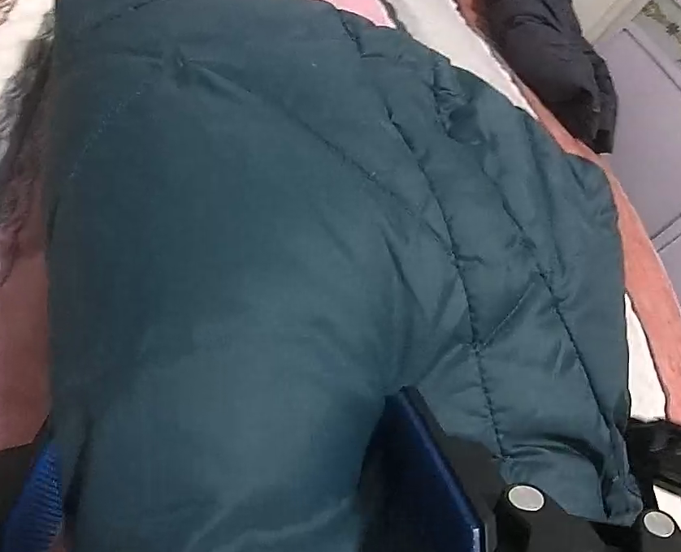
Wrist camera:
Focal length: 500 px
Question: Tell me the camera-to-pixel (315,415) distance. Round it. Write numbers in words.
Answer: Ten centimetres

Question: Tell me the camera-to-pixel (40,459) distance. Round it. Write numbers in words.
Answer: Eight centimetres

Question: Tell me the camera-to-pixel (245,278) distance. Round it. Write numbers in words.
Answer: Ten centimetres

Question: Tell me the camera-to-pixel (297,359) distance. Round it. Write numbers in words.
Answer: Ten centimetres

